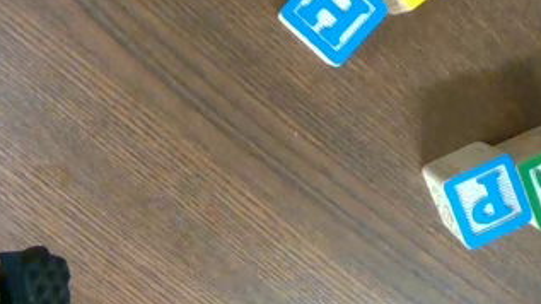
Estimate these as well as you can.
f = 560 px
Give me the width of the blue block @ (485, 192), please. 2.9 centimetres or so.
